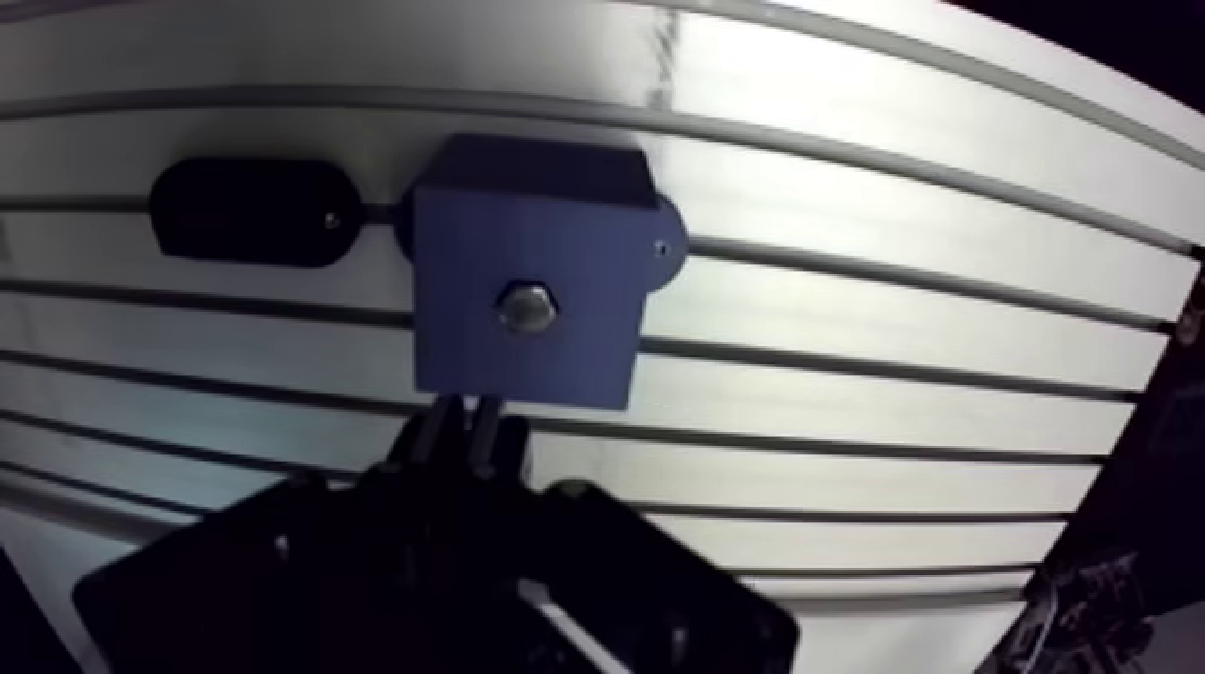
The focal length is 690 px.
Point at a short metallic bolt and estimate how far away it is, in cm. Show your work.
Pixel: (524, 303)
Edge pixels: (497, 307), (556, 307)
Apparent size = 556 − 497 = 59 px
True size ≈ 1.9 cm
Distance from the camera = focal length × true size ÷ apparent size = 690 × 1.9 ÷ 59 = 22.2 cm
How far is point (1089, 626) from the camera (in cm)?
170.8
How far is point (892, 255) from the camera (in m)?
0.282
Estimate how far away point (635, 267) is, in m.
0.211
